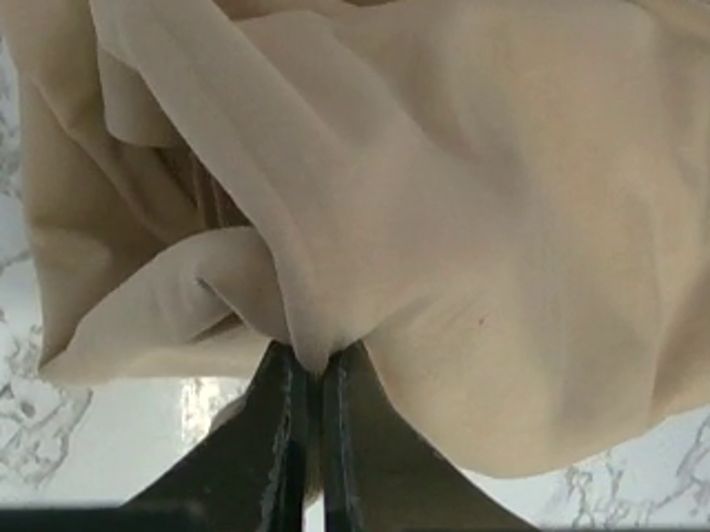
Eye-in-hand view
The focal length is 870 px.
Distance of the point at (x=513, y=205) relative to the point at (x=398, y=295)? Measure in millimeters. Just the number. 49
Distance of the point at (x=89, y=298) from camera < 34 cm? Yes.
